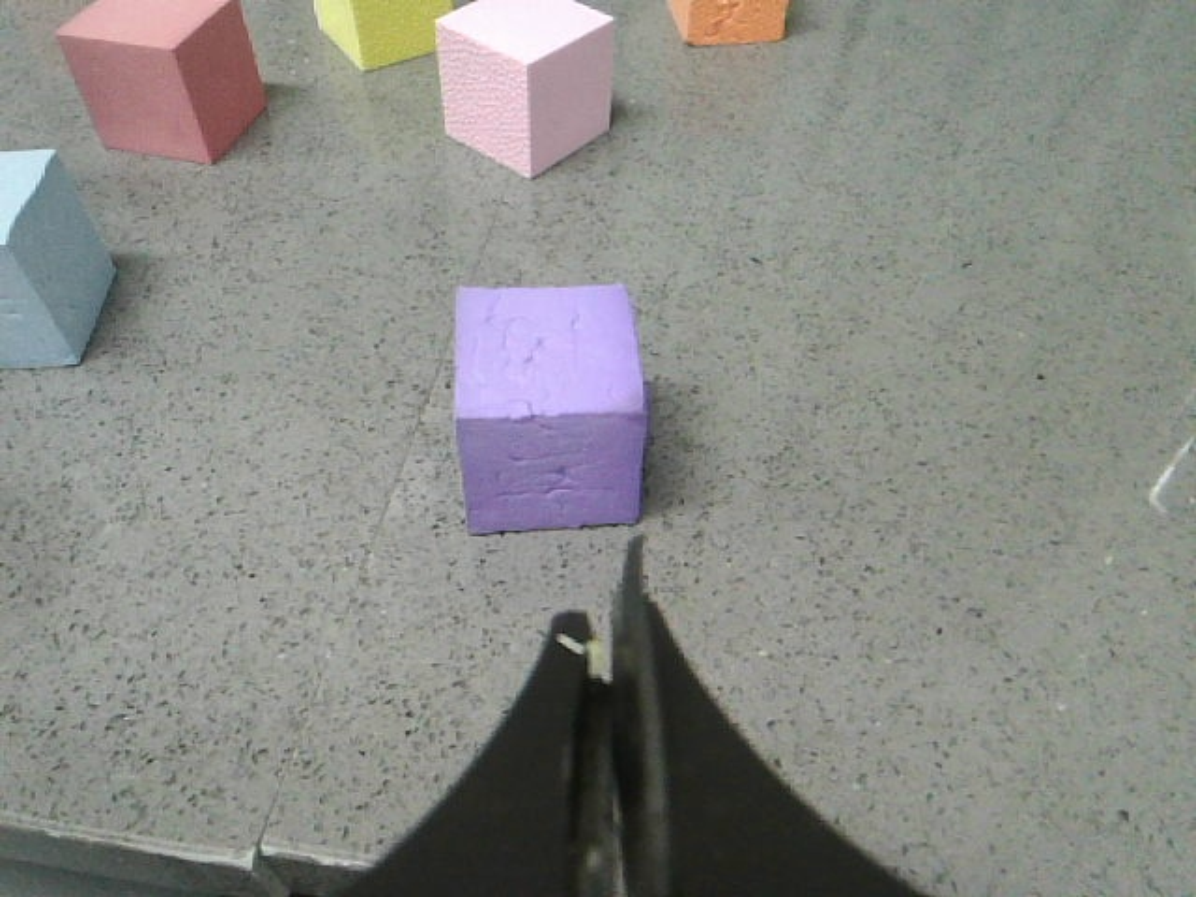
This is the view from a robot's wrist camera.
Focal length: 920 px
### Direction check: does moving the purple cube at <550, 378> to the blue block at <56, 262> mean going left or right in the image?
Left.

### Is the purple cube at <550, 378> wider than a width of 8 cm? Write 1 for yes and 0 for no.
0

